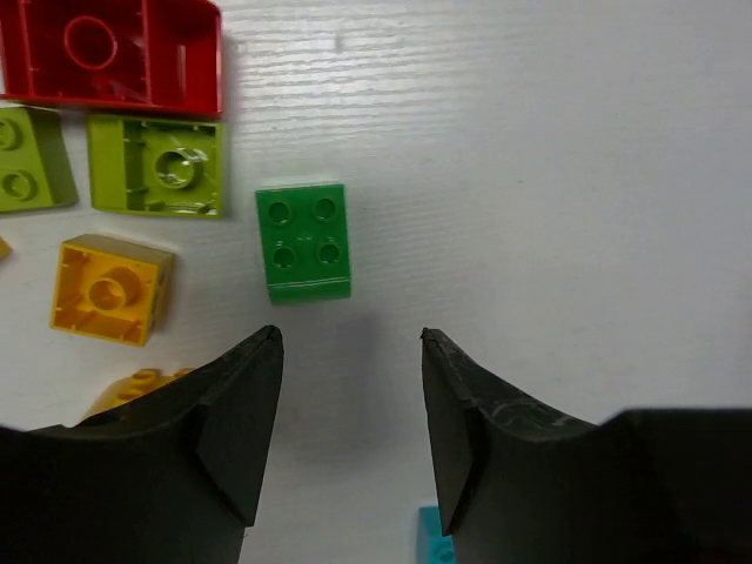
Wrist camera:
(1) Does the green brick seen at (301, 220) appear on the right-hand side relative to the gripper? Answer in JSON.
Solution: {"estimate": false}
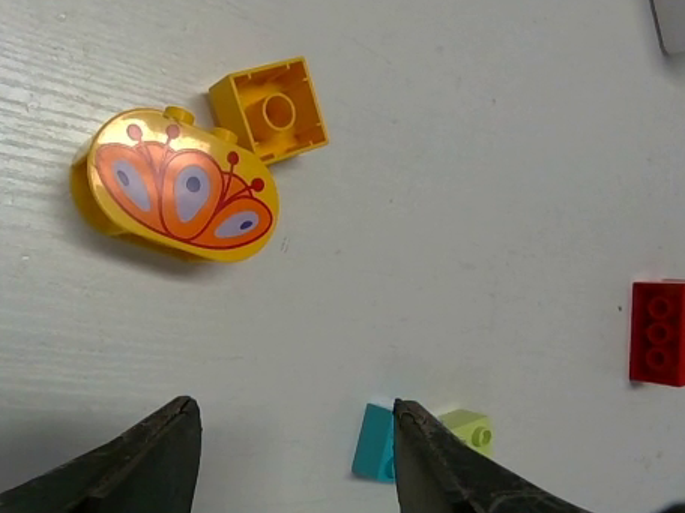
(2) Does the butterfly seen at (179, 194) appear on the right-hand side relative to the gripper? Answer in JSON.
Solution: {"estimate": false}
